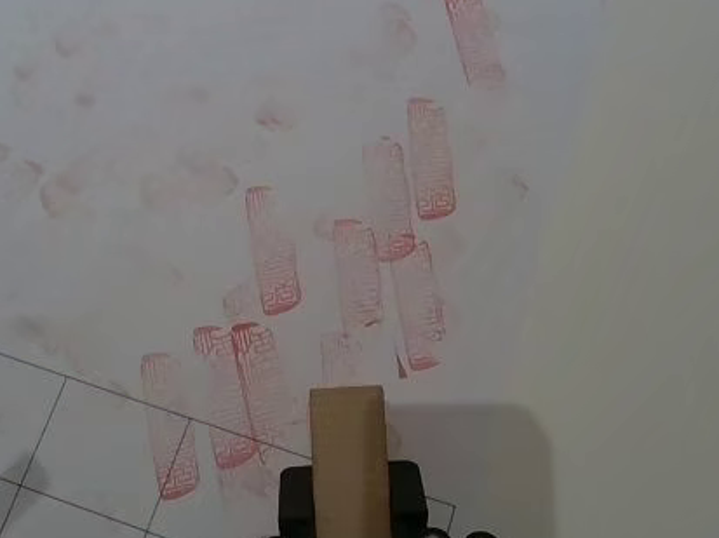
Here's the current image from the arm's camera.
Find the distance between the stamp at (349, 470) and the camera. Tell me briefly.

It's roughly 16cm from the lens.

Find the distance between the point at (392, 331) and the camera. Tell me briefly.

It's roughly 18cm from the lens.

Find the distance between the point at (519, 84) and the camera. Tell me briefly.

It's roughly 20cm from the lens.

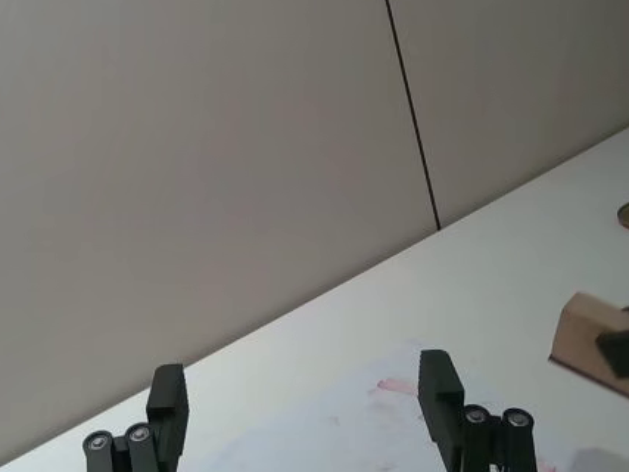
Find the distance between the stamp at (597, 347) and the camera. Tell me briefly.

It's roughly 26cm from the lens.

Find the distance between the point at (6, 177) and the camera. Tell me briefly.

It's roughly 41cm from the lens.

Find the distance between the point at (458, 331) and the camera. Tell me briefly.

It's roughly 47cm from the lens.

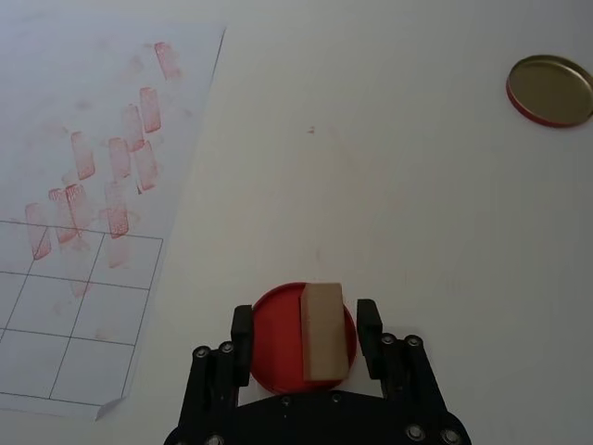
Find the distance between the point at (279, 163) and the camera. Tell me briefly.

It's roughly 26cm from the lens.

Find the distance between the paper at (94, 185) and the camera. Tell me briefly.

It's roughly 25cm from the lens.

Find the distance between the point at (419, 146) and the camera. Tell me briefly.

It's roughly 26cm from the lens.

